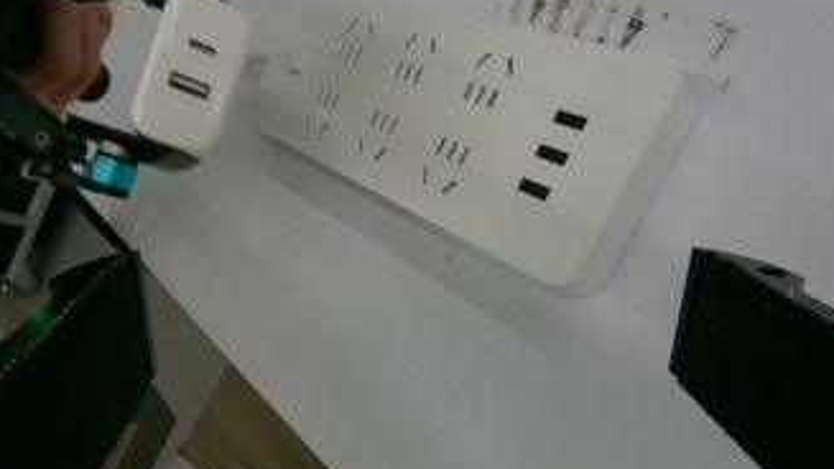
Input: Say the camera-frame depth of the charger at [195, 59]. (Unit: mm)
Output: 171 mm
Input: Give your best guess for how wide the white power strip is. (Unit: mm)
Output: 84 mm
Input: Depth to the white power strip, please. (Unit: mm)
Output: 216 mm
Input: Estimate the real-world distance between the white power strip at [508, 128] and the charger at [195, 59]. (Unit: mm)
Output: 119 mm
